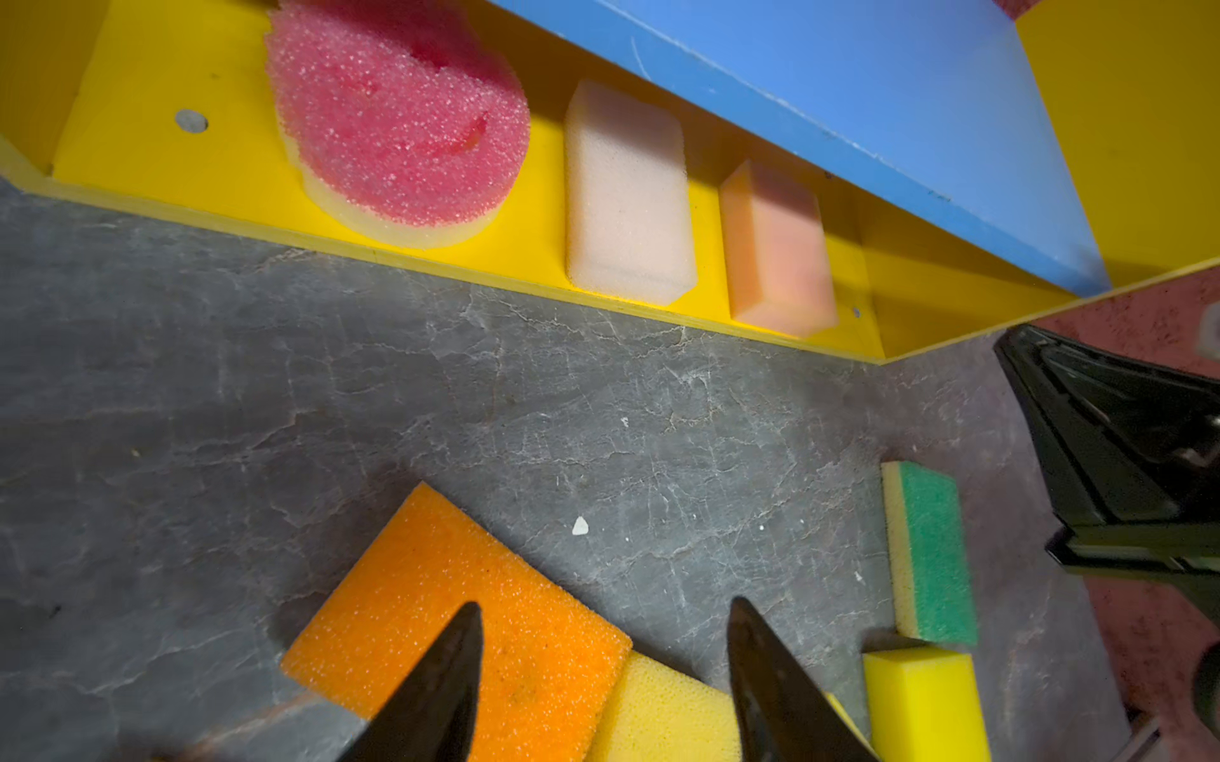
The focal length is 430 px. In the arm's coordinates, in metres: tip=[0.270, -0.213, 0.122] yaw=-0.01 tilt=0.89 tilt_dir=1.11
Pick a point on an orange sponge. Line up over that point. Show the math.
Orange sponge: at (408, 594)
Where the gripper would land: (488, 582)
Gap right in the picture ≈ -0.030 m
Gap up in the picture ≈ -0.002 m
Picture right, in the arm's axes = (cos(yaw), sin(yaw)) = (cos(-0.01), sin(-0.01)) = (1.000, -0.010)
Picture up, in the arm's axes = (-sin(yaw), cos(yaw)) = (0.010, 1.000)
Move = gap right × picture right + gap up × picture up = -0.030 × (1.000, -0.010) + (-0.002) × (0.010, 1.000) = (-0.030, -0.002) m
Target = tip + move = (0.270, -0.213) + (-0.030, -0.002) = (0.240, -0.215) m
Distance to move = √((-0.030)² + (-0.002)²) = 0.030 m
Lined up already (within 0.02 m)? 0.030 ≥ 0.02, so no
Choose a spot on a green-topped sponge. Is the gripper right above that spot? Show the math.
Green-topped sponge: at (935, 548)
Where the gripper would land: (488, 582)
Gap right in the picture ≈ 0.332 m
Gap up in the picture ≈ 0.002 m
Picture right, in the arm's axes = (cos(yaw), sin(yaw)) = (cos(-0.01), sin(-0.01)) = (1.000, -0.010)
Picture up, in the arm's axes = (-sin(yaw), cos(yaw)) = (0.010, 1.000)
Move = gap right × picture right + gap up × picture up = 0.332 × (1.000, -0.010) + 0.002 × (0.010, 1.000) = (0.332, -0.001) m
Target = tip + move = (0.270, -0.213) + (0.332, -0.001) = (0.602, -0.214) m
Distance to move = √(0.332² + (-0.001)²) = 0.332 m
Lined up (within 0.02 m)? 0.332 ≥ 0.02, so no
